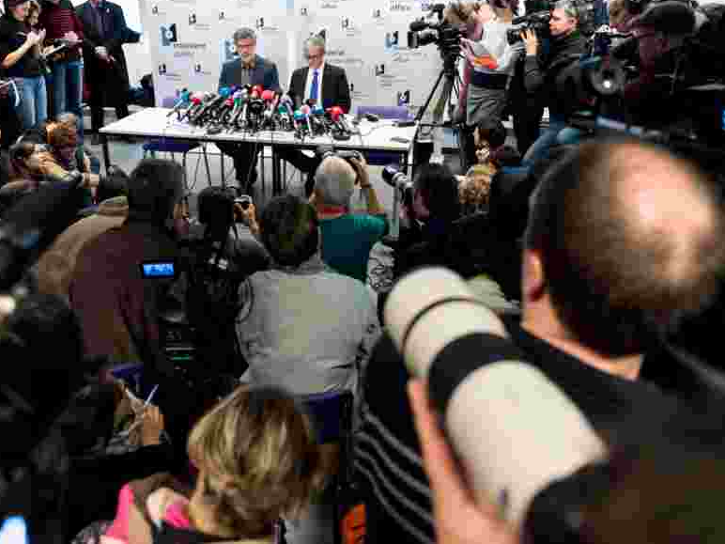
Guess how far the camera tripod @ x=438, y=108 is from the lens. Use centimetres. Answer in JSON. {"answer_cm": 455}
